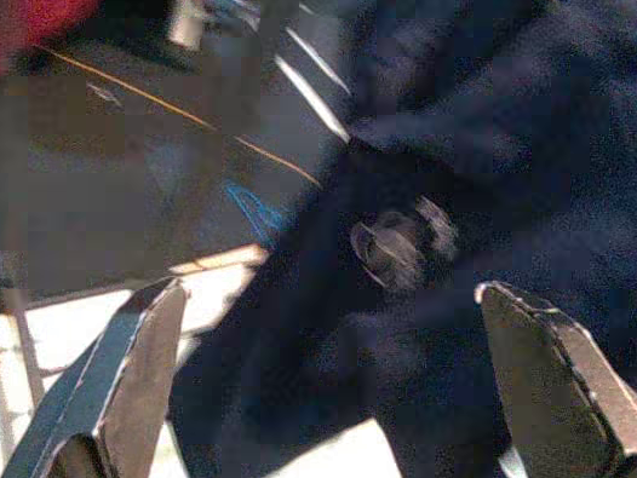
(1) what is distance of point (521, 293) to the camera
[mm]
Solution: 102 mm
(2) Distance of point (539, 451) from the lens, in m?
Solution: 0.087 m
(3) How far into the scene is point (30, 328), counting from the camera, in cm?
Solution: 80.3 cm
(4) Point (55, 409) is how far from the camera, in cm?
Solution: 7.0 cm
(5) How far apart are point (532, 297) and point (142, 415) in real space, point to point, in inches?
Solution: 3.0 in
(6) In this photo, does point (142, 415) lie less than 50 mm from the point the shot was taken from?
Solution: no
